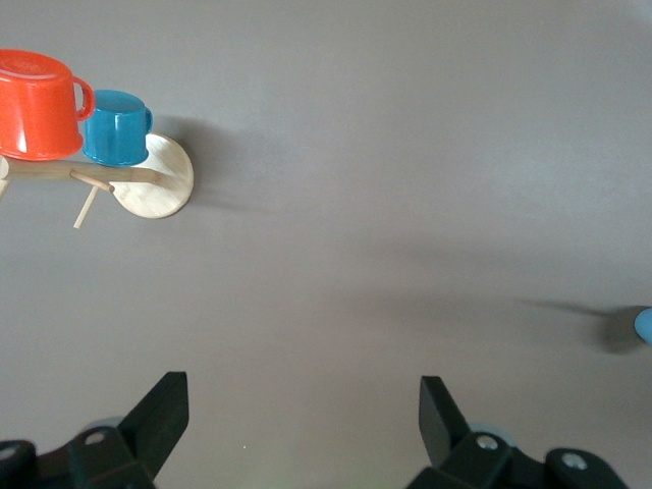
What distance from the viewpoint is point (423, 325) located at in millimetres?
652

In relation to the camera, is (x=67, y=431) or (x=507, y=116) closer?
(x=507, y=116)

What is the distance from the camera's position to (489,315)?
64.7 centimetres

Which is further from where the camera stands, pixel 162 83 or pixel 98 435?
pixel 162 83

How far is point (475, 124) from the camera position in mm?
600

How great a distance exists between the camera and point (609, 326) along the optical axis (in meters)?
0.65

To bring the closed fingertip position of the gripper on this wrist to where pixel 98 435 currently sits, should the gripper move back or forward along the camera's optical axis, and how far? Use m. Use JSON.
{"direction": "back", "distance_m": 0.048}

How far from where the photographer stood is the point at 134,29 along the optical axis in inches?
23.17

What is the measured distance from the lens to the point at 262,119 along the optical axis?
0.60 meters

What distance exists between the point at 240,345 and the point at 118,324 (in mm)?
210

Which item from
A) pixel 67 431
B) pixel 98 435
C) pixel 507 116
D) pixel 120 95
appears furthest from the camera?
pixel 67 431

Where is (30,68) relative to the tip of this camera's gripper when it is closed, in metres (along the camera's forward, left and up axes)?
(0.162, 0.239, 0.212)

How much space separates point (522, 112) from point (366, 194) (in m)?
0.27

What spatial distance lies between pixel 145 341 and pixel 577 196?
742 mm

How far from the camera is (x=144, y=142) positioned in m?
0.50

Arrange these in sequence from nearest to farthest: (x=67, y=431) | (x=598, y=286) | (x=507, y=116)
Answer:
(x=507, y=116), (x=598, y=286), (x=67, y=431)

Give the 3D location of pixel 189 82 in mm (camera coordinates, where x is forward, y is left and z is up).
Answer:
(599, 212, 255)

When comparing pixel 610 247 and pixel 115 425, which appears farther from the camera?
pixel 610 247

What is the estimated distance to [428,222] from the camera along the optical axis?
62.5 centimetres

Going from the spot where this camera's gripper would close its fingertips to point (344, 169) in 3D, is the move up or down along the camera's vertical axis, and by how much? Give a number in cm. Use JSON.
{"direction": "up", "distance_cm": 18.5}

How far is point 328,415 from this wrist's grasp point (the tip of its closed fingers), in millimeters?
563

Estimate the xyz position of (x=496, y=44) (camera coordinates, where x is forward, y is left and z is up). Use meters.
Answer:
(0.581, -0.249, 0.304)

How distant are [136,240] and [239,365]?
0.878 ft

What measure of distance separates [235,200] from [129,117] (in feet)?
0.66

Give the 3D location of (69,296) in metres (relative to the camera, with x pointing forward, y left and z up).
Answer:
(0.657, 0.435, -0.081)

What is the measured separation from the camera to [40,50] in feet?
1.96

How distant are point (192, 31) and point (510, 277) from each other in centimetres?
62.5
